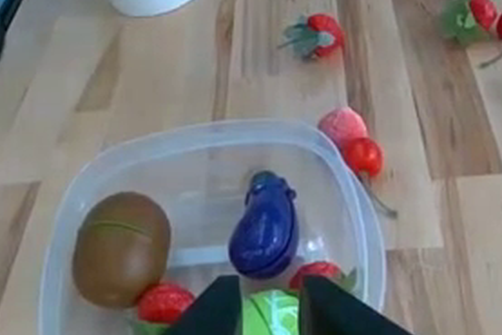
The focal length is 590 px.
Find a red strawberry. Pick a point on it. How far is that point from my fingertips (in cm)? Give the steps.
Where the fingertips would meet: pixel (280, 302), depth: about 10.9 cm
Red strawberry: pixel (164, 303), depth: about 30.2 cm
Forward = object depth - fingertip depth = 30.2 - 10.9 = 19.3 cm
Right of the fingertips: about -4.1 cm
Down from the fingertips: about 3.4 cm
Total distance = sqrt(forward^2 + right^2 + down^2) = sqrt(19.3^2 + (-4.1)^2 + 3.4^2) = 20.0 cm
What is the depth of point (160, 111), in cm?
44.9
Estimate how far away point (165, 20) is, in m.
0.529
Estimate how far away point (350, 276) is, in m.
0.294
